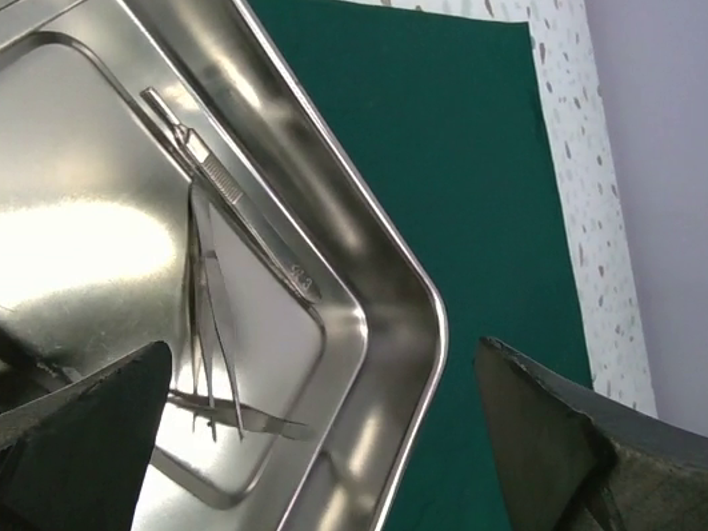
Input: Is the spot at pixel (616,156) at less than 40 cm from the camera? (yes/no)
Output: No
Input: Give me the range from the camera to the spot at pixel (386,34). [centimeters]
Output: 32.1 cm.
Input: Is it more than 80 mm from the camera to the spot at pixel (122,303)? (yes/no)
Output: Yes
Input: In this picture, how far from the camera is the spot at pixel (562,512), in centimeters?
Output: Roughly 9.2 cm.
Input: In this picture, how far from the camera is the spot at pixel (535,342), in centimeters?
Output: The depth is 44.8 cm.
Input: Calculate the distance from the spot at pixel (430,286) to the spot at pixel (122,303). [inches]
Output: My estimate is 5.0 in.
